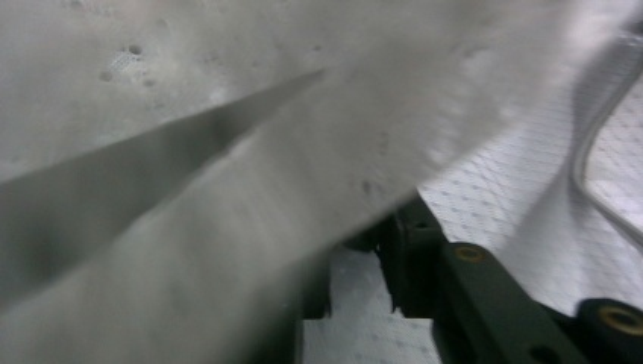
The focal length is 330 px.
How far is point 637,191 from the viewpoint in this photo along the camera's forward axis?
14.6 centimetres

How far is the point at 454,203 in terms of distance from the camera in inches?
5.26

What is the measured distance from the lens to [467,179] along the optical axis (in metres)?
0.14

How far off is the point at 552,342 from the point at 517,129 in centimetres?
14.6

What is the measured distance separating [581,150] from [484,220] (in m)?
0.08

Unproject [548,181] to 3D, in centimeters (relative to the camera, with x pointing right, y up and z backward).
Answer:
(10.4, 0.0, -15.0)

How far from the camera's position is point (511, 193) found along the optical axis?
5.67 inches

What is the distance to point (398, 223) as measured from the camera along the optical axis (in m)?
0.08

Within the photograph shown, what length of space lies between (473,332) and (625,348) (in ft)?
0.07

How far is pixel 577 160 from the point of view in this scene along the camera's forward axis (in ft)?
0.52

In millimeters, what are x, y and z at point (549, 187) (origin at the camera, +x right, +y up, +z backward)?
(103, -2, -148)

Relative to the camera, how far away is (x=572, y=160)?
16.0 cm

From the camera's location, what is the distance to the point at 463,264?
0.208 feet

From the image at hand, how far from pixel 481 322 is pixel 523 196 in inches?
4.50

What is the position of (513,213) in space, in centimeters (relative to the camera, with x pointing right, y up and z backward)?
(8.0, -1.3, -13.7)

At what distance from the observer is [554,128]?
17.0cm

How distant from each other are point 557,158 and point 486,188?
0.05 metres
